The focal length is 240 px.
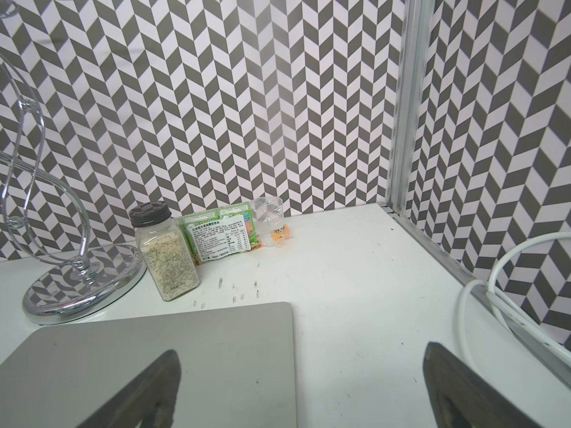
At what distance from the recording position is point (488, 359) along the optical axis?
0.23 meters

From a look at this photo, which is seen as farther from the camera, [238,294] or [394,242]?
[394,242]

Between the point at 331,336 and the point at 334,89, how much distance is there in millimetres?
408

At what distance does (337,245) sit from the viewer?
403mm

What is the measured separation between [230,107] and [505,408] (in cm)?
48.0

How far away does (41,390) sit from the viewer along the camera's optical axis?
0.21m

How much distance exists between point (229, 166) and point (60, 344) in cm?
35.5

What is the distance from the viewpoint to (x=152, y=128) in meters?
0.44

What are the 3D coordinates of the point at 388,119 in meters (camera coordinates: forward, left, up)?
(0.507, -0.211, 0.182)

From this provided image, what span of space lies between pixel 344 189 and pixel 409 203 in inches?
5.47

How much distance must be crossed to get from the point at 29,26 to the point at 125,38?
0.13 meters

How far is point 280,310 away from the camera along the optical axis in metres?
0.28

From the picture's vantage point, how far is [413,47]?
1.448 ft

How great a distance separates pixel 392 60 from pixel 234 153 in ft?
1.12

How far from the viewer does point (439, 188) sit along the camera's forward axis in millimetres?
437

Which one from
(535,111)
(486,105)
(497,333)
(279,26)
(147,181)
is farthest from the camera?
(147,181)

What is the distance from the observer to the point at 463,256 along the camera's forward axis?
0.39 metres

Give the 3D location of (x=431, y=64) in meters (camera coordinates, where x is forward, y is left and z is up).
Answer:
(0.439, -0.257, 0.246)

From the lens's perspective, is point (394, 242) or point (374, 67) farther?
point (374, 67)

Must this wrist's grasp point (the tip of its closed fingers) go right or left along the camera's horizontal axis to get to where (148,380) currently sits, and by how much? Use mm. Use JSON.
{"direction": "left", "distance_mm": 44}

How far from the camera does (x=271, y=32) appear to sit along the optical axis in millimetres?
414

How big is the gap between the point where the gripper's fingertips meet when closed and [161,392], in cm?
4.4

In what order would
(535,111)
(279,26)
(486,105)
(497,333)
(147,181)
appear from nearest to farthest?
(497,333) < (535,111) < (486,105) < (279,26) < (147,181)

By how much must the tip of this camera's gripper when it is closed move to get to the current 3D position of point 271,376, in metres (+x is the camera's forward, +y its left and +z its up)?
(0.114, 0.011, -0.081)

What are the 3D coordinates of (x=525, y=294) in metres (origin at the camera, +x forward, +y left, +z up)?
(0.306, -0.299, -0.093)

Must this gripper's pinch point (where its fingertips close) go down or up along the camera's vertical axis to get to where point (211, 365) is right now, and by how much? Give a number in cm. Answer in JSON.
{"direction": "down", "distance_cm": 7.9}
